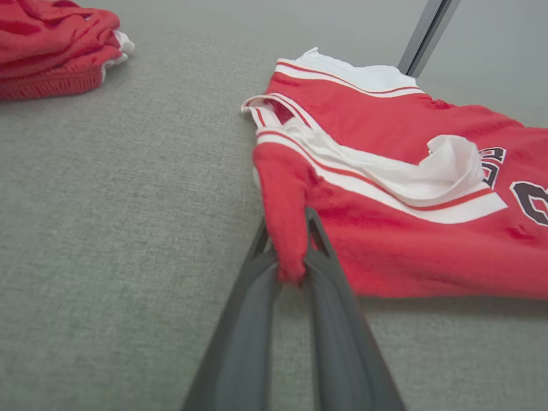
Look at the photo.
* **larger camera distance the point at (468,135) or the garment @ (446,239):** point at (468,135)
